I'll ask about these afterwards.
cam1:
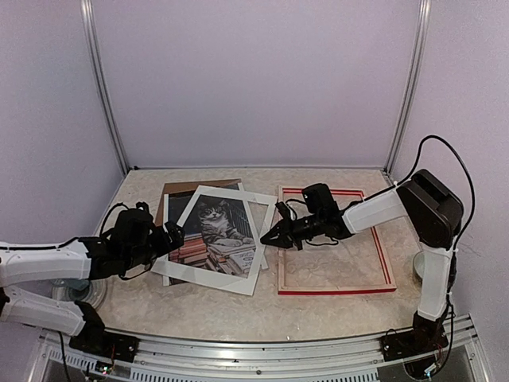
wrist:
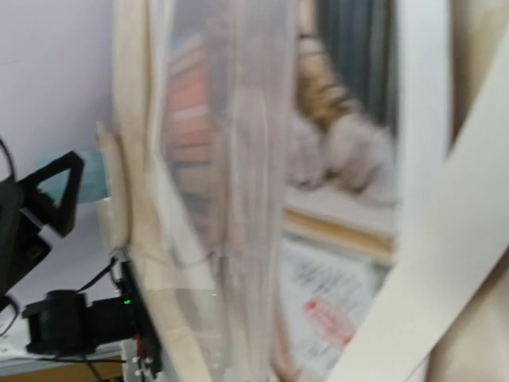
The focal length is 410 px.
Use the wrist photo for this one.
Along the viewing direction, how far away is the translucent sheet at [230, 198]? approx. 224 mm
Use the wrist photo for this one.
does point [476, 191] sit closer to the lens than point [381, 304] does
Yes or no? yes
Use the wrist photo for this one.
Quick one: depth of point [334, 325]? approx. 150 mm
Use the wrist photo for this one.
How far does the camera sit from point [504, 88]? approx. 82 mm
